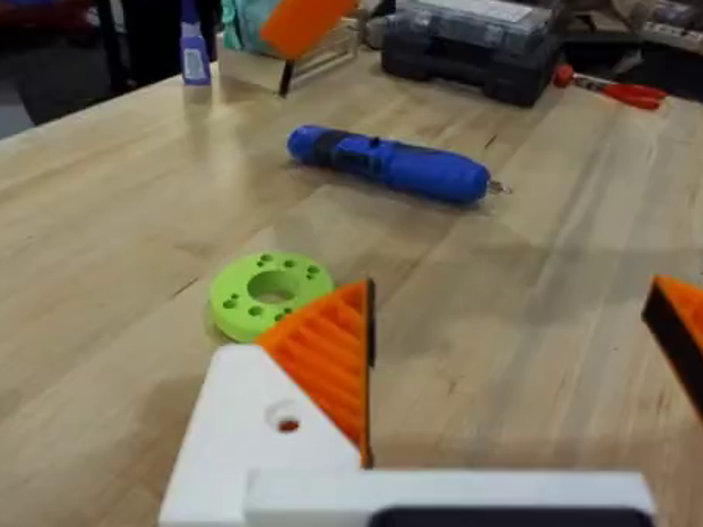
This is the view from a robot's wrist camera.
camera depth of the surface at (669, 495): 12.4 inches
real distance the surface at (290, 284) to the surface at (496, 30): 20.6 inches
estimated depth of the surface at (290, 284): 16.9 inches
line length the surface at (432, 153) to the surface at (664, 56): 34.7 inches
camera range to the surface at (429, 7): 30.7 inches
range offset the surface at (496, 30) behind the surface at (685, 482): 17.1 inches
